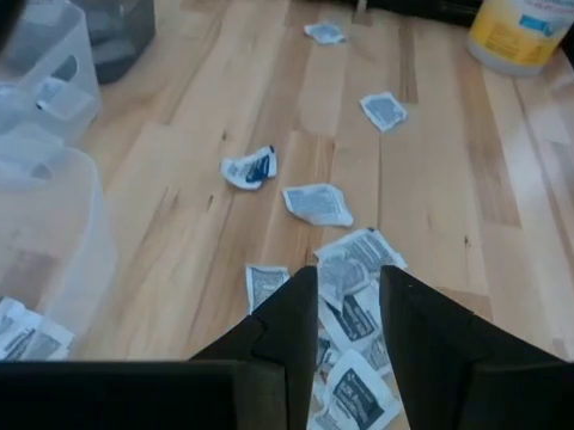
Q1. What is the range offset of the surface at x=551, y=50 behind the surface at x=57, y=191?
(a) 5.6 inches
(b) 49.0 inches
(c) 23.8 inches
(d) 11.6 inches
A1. a

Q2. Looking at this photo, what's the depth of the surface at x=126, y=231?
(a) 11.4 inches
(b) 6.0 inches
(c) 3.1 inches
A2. a

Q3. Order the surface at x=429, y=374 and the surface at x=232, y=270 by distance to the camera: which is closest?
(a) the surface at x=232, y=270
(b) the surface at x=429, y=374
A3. b

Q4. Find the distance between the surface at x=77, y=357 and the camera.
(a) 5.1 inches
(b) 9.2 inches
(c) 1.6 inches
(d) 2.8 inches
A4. b

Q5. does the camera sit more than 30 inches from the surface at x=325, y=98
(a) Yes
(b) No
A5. b

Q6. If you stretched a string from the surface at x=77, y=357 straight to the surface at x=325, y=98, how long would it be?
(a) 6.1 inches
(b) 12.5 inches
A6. b

